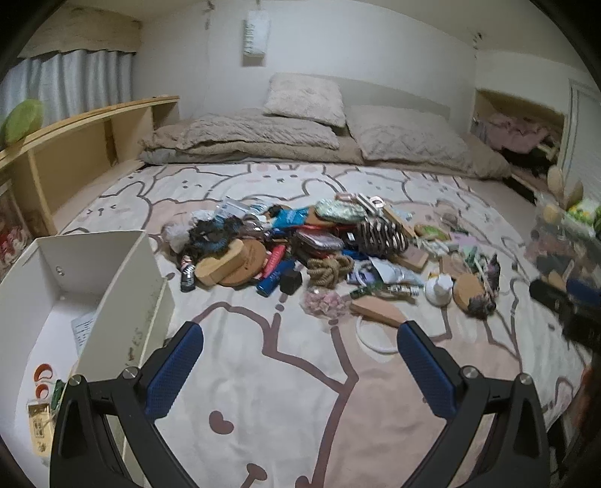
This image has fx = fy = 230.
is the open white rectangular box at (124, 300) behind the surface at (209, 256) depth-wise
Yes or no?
No.
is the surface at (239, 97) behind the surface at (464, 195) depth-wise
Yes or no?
Yes.
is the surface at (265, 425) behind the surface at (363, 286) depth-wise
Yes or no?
No.
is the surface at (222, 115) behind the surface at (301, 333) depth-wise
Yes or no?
Yes.
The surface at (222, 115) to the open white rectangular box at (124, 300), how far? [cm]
93.2cm.
